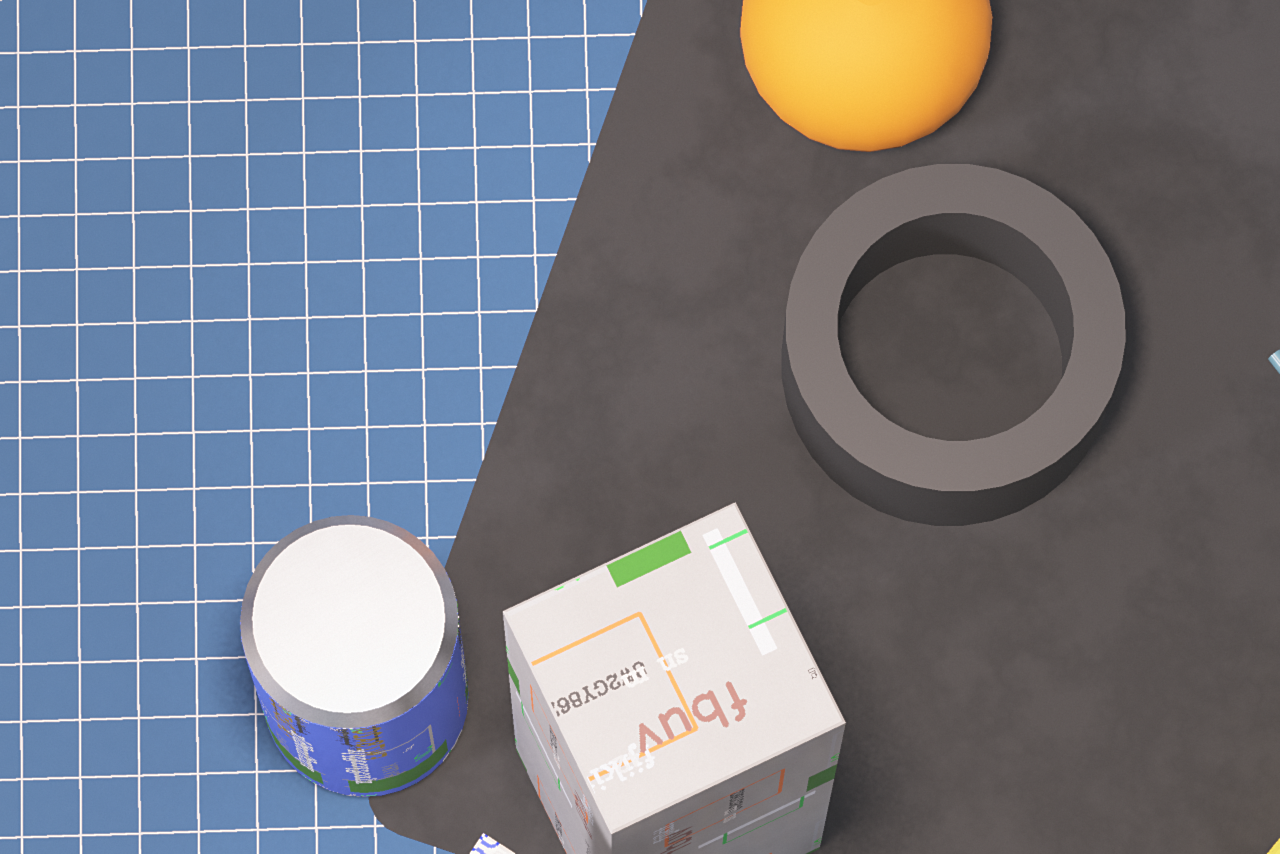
- the can at 356,654 depth: 5.4 feet
- the box at 674,702 depth: 5.1 feet
- the spot at pixel 421,656 depth: 5.4 feet
- the spot at pixel 824,347 depth: 5.7 feet
- the spot at pixel 946,490 depth: 5.7 feet
